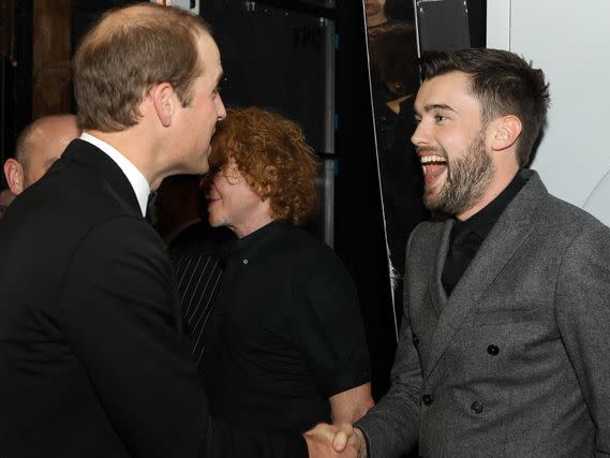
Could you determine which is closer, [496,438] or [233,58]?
[496,438]

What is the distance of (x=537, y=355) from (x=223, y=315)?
3.14 ft

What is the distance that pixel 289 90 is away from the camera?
11.7ft

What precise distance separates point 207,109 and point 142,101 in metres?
0.16

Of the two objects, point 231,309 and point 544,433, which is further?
point 231,309

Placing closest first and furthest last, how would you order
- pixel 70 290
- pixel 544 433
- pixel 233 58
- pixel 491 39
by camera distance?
1. pixel 70 290
2. pixel 544 433
3. pixel 491 39
4. pixel 233 58

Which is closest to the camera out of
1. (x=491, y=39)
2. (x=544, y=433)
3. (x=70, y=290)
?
(x=70, y=290)

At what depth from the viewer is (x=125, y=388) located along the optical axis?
1.52m

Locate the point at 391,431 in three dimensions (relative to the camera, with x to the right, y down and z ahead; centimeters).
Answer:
(21, 50, 229)

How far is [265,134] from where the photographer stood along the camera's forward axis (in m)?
2.80

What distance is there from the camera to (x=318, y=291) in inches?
98.3

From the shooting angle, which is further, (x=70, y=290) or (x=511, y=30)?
(x=511, y=30)

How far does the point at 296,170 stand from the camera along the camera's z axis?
9.32ft

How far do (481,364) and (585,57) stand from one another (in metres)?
0.74

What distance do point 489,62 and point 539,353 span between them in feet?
2.26

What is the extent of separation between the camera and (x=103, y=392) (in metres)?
1.51

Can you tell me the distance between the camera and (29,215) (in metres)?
1.54

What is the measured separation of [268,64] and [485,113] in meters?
1.44

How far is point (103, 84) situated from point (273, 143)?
1105mm

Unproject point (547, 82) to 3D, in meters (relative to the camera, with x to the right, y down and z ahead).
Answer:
(0.56, -0.34, 2.17)

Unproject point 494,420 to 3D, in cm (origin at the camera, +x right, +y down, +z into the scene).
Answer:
(39, 40, 195)

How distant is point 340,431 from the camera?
2199 millimetres

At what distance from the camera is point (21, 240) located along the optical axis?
151 centimetres
